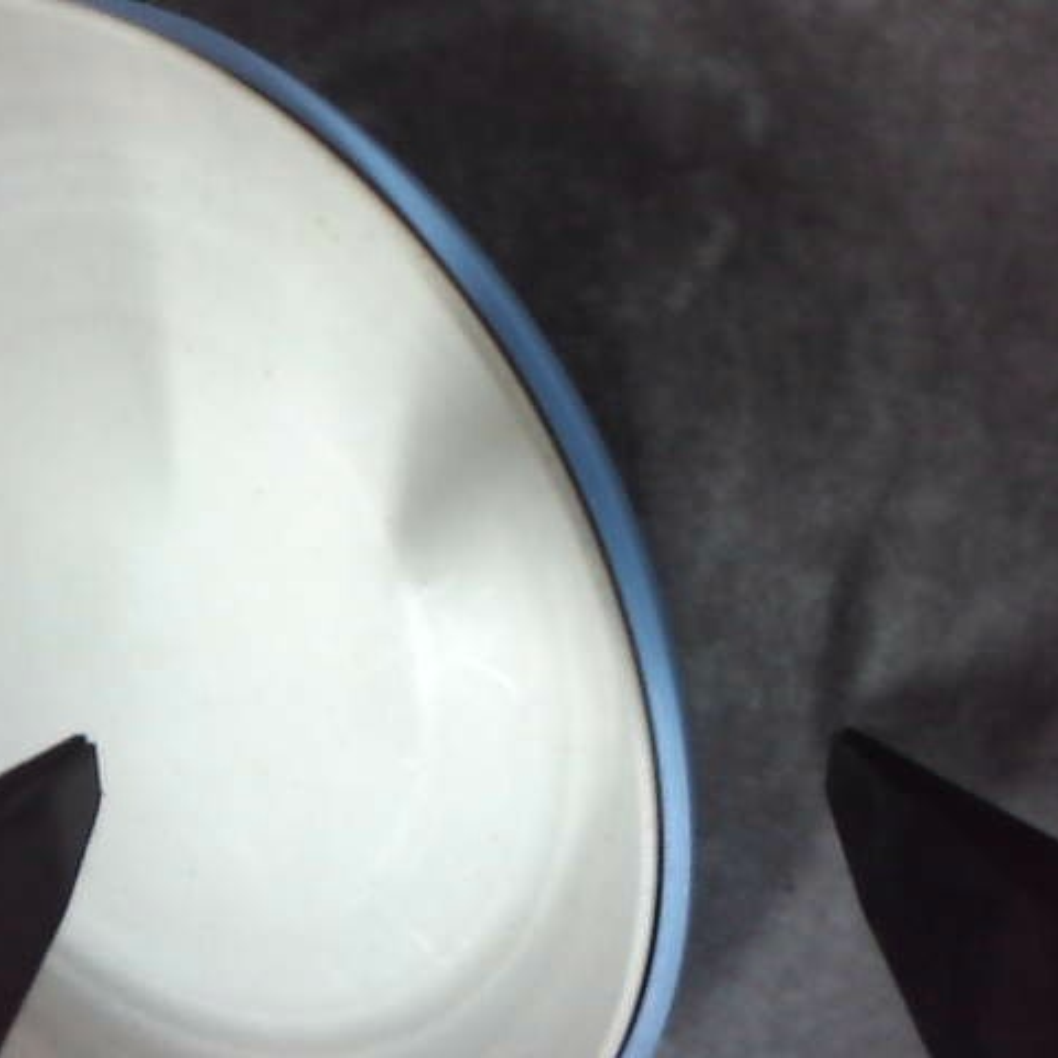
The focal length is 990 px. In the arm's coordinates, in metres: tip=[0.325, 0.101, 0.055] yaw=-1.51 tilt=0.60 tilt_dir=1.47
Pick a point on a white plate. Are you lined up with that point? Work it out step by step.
White plate: at (144, 450)
Where the gripper would land, going straight down: (553, 703)
Error right in the picture ≈ -0.075 m
Error up in the picture ≈ 0.029 m
Picture right, in the arm's axes = (cos(yaw), sin(yaw)) = (cos(-1.51), sin(-1.51)) = (0.061, -0.998)
Picture up, in the arm's axes = (-sin(yaw), cos(yaw)) = (0.998, 0.061)
Move = error right × picture right + error up × picture up = -0.075 × (0.061, -0.998) + 0.029 × (0.998, 0.061) = (0.024, 0.077) m
New position = tip + move = (0.325, 0.101) + (0.024, 0.077) = (0.349, 0.178) m
Length of the move = √(0.024² + 0.077²) = 0.081 m
Lined up (within 0.02 m)? 0.081 ≥ 0.02, so no
